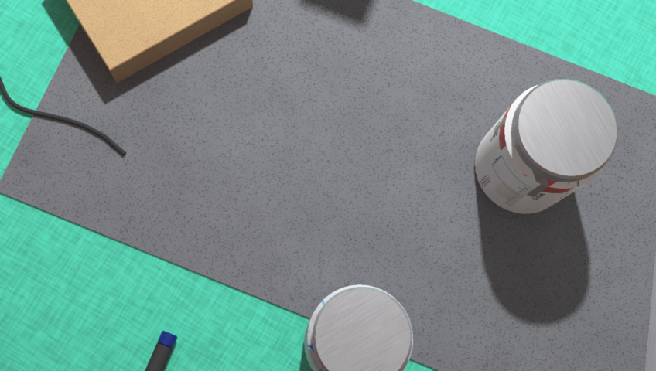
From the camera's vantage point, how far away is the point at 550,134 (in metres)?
0.652

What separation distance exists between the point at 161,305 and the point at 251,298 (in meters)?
0.078

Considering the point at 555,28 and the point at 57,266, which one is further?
the point at 555,28

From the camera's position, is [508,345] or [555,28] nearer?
[508,345]

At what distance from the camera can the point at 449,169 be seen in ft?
2.550

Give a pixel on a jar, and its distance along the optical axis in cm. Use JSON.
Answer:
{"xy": [359, 331], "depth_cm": 63.1}

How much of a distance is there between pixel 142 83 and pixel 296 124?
5.78 inches

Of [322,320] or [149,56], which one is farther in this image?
[149,56]

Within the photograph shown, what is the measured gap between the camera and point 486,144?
73.3 cm

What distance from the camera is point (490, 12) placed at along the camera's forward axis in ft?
2.679

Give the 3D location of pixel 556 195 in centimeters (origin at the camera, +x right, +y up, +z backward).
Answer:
(18.6, -0.8, -68.9)

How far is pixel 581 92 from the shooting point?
662 millimetres

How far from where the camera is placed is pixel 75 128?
2.512 feet

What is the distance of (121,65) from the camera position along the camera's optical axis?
2.458ft

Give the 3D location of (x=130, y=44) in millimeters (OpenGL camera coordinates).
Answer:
(-175, 125, -750)

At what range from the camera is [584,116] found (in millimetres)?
657

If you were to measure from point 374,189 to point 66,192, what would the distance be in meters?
0.276

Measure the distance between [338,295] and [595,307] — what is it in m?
0.262
